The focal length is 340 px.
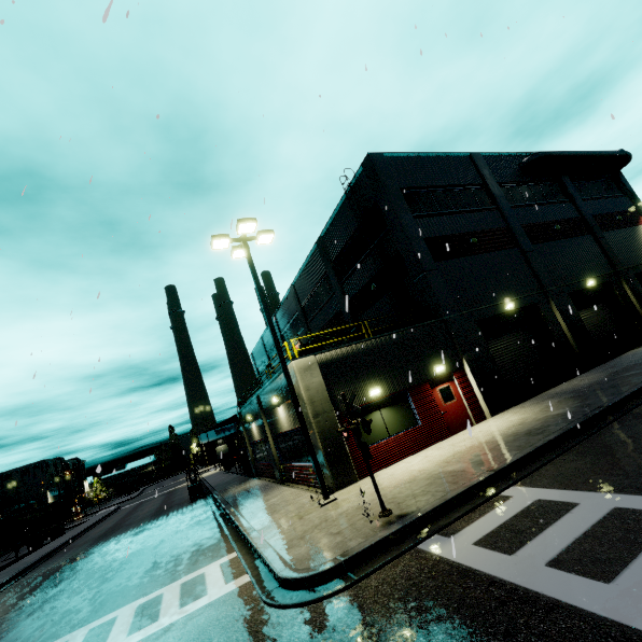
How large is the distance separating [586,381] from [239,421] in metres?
22.5

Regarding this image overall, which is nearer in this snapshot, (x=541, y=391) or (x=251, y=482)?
(x=541, y=391)

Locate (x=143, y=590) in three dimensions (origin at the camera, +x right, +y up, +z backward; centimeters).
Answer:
(-505, -769, -979)

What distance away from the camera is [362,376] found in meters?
14.2

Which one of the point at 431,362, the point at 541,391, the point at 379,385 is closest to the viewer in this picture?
the point at 379,385

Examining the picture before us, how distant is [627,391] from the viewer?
37.0 feet

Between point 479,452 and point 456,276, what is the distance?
10.3 metres

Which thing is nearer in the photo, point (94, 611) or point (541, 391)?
point (94, 611)

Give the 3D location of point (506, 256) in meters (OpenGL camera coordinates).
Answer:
(10.86, 3.75, -20.19)

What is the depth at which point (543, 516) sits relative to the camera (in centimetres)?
605

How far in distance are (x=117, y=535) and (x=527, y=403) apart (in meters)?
26.1

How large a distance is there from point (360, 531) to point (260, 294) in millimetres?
8298

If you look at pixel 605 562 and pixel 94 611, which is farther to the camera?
pixel 94 611

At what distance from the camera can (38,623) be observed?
33.8 ft

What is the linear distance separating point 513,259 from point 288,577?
20127 mm

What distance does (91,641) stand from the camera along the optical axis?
7642mm

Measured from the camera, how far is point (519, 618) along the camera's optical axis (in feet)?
13.1

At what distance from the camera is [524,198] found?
76.3 feet

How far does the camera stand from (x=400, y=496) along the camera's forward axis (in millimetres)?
9086

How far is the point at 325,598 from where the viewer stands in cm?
589

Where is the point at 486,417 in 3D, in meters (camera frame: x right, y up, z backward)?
(7.46, -4.35, -15.56)

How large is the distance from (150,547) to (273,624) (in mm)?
12823

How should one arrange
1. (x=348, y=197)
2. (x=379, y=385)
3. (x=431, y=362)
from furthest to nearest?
(x=348, y=197)
(x=431, y=362)
(x=379, y=385)
